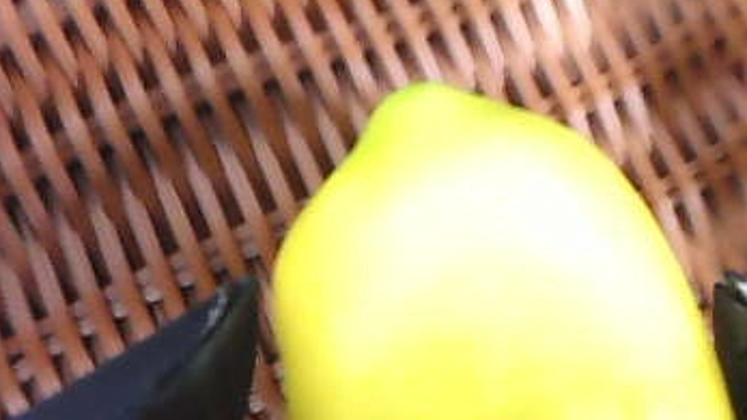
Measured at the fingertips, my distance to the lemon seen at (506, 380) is 3 centimeters.
